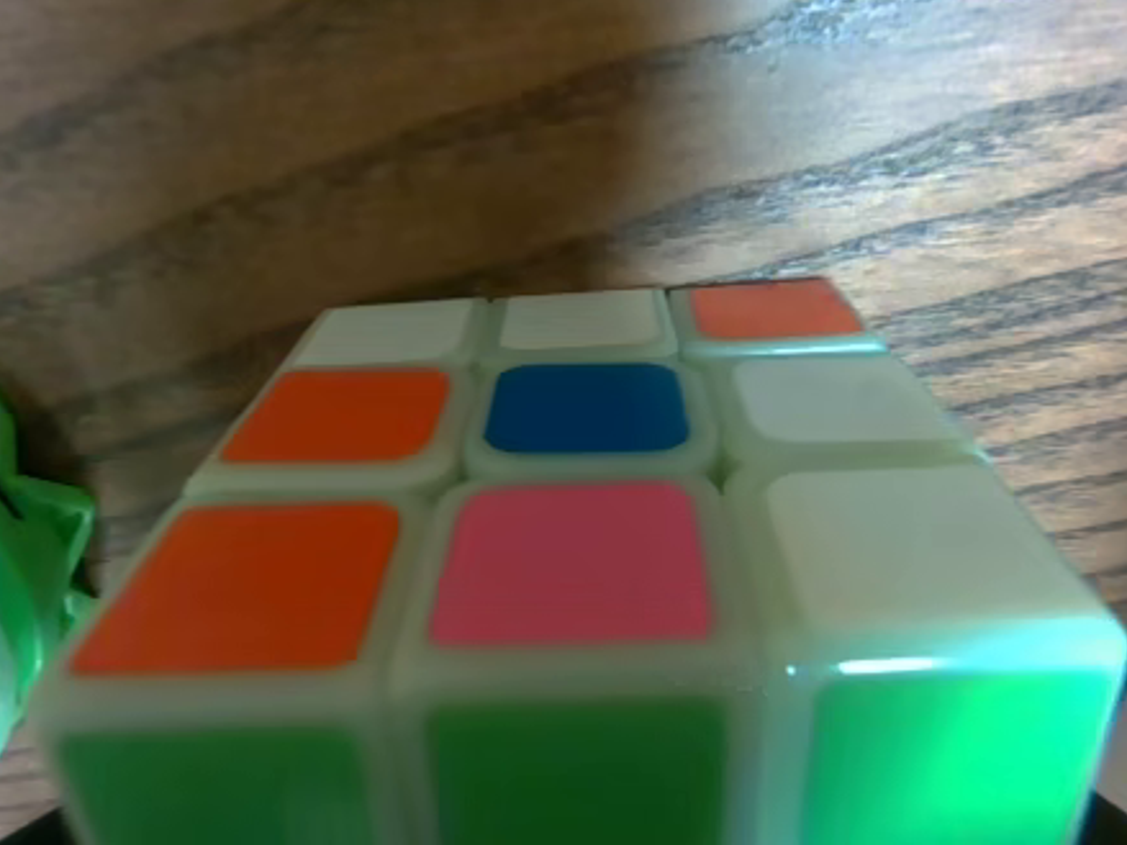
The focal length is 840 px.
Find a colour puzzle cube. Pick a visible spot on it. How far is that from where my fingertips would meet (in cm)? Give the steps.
Where the fingertips would meet: pixel (598, 680), depth ≈ 9.5 cm
Colour puzzle cube: pixel (594, 579), depth ≈ 4.7 cm
Forward = object depth − fingertip depth = 4.7 − 9.5 = -4.8 cm
Right of the fingertips ≈ 0.0 cm
Down from the fingertips ≈ -2.3 cm
Distance = √(forward² + right² + down²) = √((-4.8)² + 0.0² + (-2.3)²) = 5.3 cm
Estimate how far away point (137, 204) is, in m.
0.086
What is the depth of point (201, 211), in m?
0.086
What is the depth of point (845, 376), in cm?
6.9
